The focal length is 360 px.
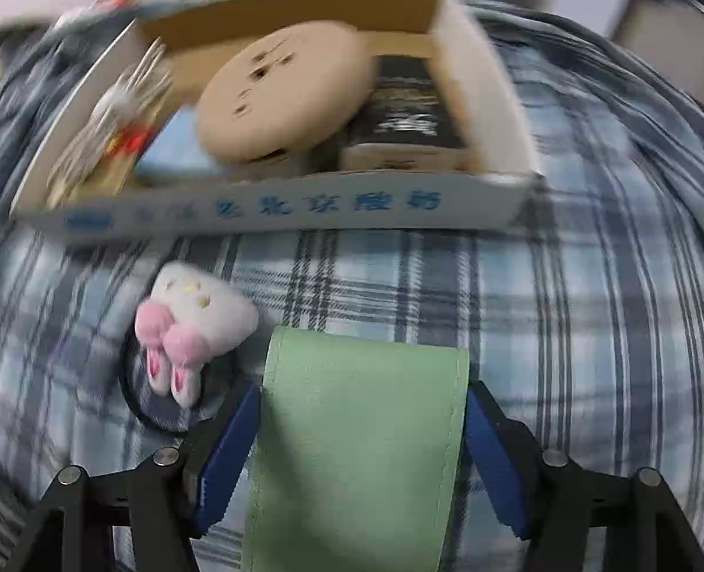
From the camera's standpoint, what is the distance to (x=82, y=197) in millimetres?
114

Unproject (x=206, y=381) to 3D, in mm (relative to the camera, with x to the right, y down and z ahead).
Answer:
(-56, 36, 126)

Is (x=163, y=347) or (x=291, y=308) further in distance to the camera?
(x=291, y=308)

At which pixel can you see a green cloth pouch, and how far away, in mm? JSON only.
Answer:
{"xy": [357, 458], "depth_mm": 106}

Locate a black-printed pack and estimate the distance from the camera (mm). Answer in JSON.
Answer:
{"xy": [407, 113], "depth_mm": 126}

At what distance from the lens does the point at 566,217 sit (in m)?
0.155

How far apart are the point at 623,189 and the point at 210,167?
0.733 ft

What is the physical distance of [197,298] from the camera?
0.376 ft

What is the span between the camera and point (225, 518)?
0.106m

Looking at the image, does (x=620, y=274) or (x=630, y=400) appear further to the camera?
(x=620, y=274)

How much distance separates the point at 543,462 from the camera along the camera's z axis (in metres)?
0.068

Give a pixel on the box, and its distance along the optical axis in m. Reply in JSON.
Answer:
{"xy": [491, 96], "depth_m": 0.152}

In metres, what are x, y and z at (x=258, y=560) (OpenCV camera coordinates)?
(-0.032, 0.094, 0.093)

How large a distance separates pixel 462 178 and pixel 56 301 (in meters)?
0.200

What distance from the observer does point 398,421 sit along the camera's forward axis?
109 millimetres

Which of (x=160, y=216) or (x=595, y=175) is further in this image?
(x=595, y=175)

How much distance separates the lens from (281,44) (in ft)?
0.435

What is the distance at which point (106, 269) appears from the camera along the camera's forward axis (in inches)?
5.72

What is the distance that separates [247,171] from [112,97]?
9.9 cm

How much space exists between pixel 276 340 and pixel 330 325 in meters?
0.023
